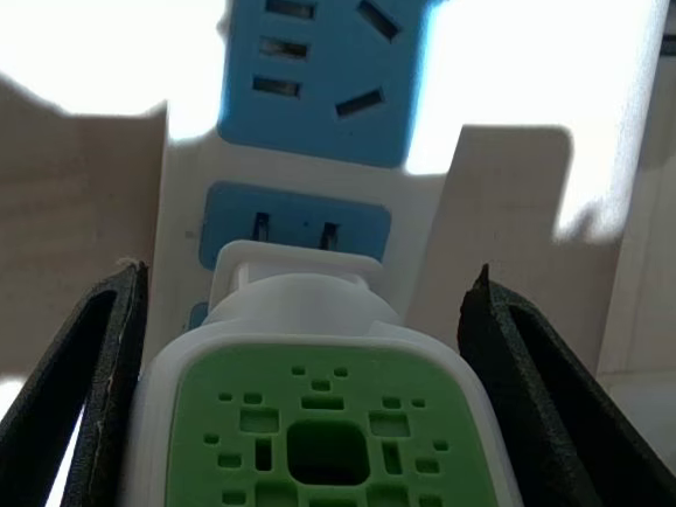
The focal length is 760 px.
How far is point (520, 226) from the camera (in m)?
0.173
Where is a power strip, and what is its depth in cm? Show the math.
Position in the image: (328, 48)
Edges: (170, 108), (412, 138)
Apparent span = √((412 - 170)² + (138 - 108)²) = 244 px
Physical span ≈ 4.3 cm
Depth = focal length · physical span / apparent span = 760 · 4.3 / 244 = 13.4 cm
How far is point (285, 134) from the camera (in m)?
0.133
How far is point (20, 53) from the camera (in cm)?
15.3
